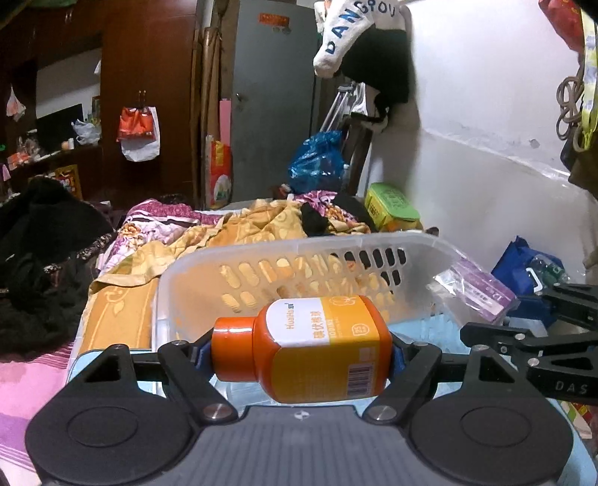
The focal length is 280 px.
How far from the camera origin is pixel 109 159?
5.907 feet

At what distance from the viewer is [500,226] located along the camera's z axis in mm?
728

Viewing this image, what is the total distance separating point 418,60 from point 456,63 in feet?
0.834

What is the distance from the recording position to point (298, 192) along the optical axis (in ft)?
4.841

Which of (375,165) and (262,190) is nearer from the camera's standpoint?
(375,165)

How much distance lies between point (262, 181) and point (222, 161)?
47.0 centimetres

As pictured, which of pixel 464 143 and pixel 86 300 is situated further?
pixel 464 143

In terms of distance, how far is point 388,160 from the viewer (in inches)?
51.98

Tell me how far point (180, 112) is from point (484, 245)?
2158 mm

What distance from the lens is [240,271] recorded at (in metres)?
0.228

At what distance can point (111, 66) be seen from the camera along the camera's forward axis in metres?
1.376

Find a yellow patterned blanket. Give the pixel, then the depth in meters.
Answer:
(123,310), 0.613 meters

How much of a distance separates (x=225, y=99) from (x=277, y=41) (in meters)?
0.719

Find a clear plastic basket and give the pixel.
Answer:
(299, 243)

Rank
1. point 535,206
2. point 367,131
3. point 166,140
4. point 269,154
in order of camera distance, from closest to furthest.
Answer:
1. point 535,206
2. point 367,131
3. point 166,140
4. point 269,154

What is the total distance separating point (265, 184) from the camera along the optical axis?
260.8 cm

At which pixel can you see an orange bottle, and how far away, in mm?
(310, 347), 103 mm

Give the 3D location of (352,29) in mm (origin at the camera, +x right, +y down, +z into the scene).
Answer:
(204, -904, 766)

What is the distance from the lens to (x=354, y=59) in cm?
89.0

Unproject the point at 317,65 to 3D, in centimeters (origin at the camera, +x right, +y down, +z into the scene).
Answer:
(7.6, -80.6, 91.6)
